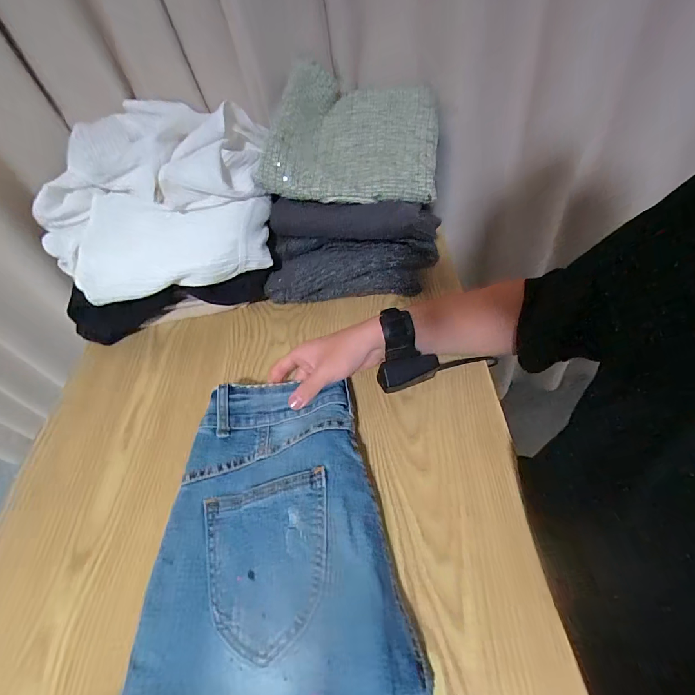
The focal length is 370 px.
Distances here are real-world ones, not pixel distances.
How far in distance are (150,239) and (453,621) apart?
1.837 ft

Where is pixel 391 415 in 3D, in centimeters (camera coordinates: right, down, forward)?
(5.2, 8.1, 43.7)

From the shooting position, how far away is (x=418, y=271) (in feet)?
1.772

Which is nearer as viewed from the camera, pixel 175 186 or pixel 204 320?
pixel 175 186

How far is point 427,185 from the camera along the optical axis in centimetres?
51.1

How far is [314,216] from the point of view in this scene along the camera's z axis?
527mm

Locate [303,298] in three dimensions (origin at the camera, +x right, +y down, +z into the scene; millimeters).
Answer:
(-67, -74, 557)

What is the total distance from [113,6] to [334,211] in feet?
1.141

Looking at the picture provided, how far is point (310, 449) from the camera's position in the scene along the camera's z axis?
37.7 cm

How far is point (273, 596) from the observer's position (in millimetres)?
317

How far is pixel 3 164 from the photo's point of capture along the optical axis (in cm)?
52.5

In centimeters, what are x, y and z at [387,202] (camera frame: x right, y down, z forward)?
(5.4, -19.9, 50.5)

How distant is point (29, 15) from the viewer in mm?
449

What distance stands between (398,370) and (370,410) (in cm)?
6.3

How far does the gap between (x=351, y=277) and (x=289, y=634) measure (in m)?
0.412

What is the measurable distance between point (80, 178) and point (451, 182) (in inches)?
22.84

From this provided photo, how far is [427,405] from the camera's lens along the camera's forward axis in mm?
442

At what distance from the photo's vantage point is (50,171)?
0.526m

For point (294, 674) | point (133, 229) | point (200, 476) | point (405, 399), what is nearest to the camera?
point (294, 674)

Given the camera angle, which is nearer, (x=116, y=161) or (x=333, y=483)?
(x=333, y=483)

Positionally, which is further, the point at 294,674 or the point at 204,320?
the point at 204,320

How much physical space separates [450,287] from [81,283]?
52.9 cm

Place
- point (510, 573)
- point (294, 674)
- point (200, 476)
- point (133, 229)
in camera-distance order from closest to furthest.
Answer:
1. point (294, 674)
2. point (510, 573)
3. point (200, 476)
4. point (133, 229)
